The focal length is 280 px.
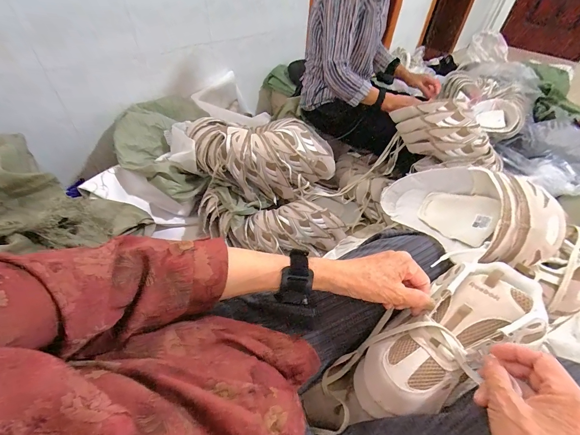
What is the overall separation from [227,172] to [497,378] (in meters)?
0.785

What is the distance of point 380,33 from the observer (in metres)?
0.946

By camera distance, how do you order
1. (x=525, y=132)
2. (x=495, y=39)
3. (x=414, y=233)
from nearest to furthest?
(x=414, y=233) < (x=525, y=132) < (x=495, y=39)

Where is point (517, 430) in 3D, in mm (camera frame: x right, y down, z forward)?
(185, 173, 228)

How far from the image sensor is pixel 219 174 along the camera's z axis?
0.885m

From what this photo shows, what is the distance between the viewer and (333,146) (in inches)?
43.04

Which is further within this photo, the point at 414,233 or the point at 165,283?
the point at 414,233

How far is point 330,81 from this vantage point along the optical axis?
0.922 m

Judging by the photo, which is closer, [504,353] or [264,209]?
[504,353]

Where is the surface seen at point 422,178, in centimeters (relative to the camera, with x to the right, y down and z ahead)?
(26.0, -7.6, 54.6)

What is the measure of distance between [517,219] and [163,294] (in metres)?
0.456

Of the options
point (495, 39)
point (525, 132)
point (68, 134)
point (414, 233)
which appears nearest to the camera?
point (414, 233)

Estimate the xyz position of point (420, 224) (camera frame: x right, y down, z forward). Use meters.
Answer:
(0.246, 0.012, 0.526)

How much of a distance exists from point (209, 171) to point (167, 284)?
2.226 feet

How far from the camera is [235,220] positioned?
0.834 meters

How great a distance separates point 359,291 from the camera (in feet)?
1.077

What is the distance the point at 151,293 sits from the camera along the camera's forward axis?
0.893ft

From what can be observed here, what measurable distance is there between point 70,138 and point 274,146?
892mm

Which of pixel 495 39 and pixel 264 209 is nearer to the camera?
pixel 264 209

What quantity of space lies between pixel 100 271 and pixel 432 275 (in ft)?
1.355

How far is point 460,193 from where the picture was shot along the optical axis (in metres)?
0.498

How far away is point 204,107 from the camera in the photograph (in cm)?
120.7

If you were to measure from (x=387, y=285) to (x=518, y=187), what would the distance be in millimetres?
259
